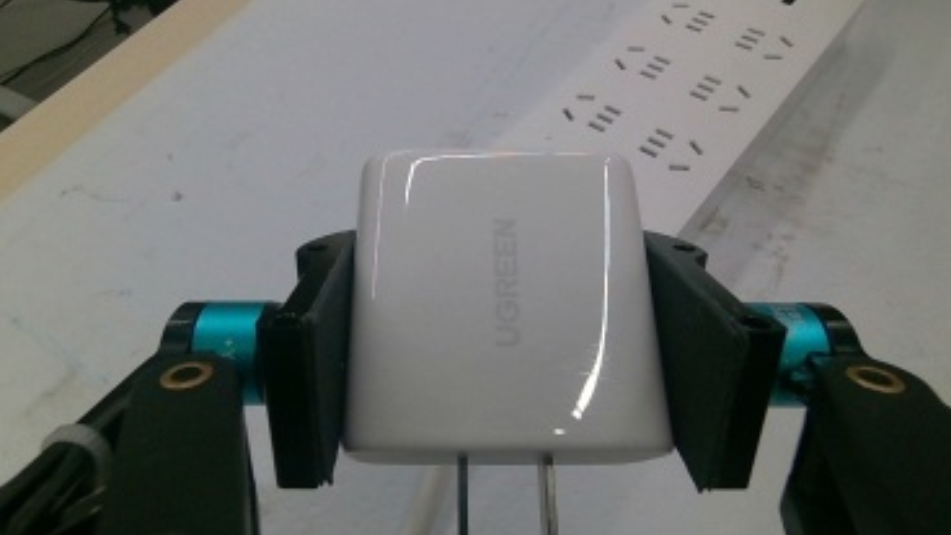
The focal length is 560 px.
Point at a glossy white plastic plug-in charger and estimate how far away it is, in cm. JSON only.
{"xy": [507, 365], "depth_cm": 8.9}
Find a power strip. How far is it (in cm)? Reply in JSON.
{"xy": [683, 91], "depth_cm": 25.0}
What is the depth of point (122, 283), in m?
0.263
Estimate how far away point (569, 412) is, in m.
0.086
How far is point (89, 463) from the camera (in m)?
0.068
